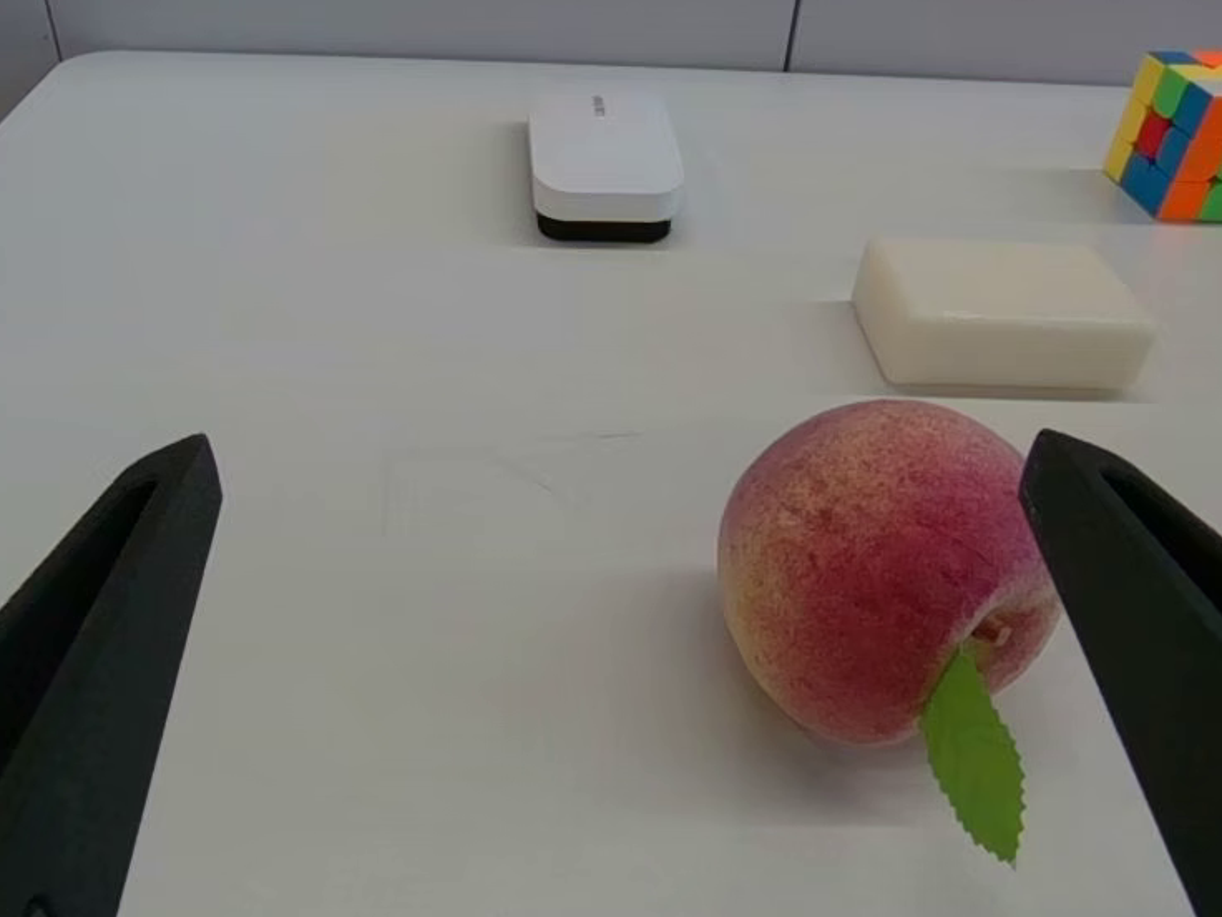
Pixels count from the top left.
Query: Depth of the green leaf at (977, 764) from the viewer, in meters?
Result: 0.197 meters
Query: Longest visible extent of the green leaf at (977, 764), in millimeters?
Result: 37 millimeters
